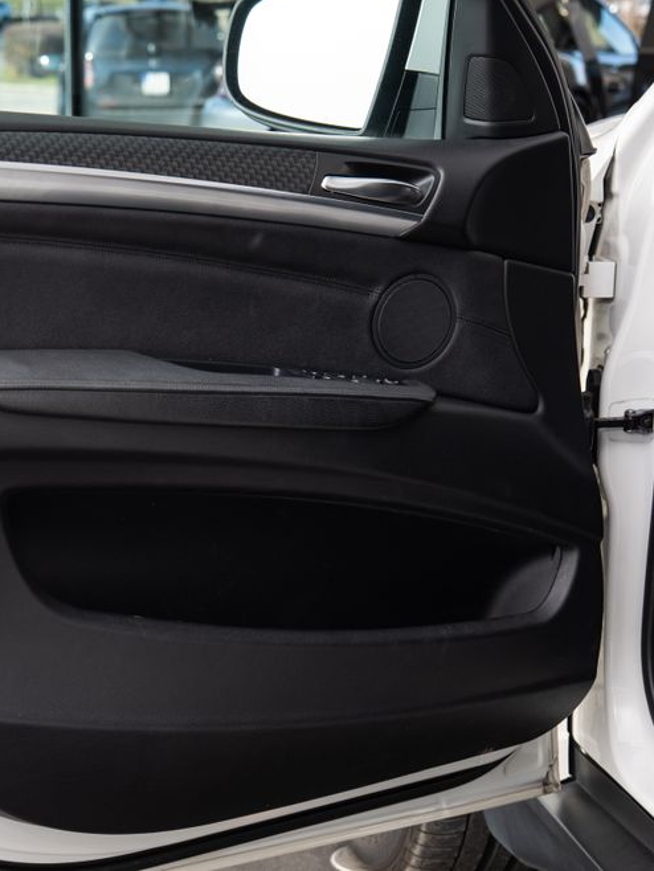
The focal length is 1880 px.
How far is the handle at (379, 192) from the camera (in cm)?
209.7
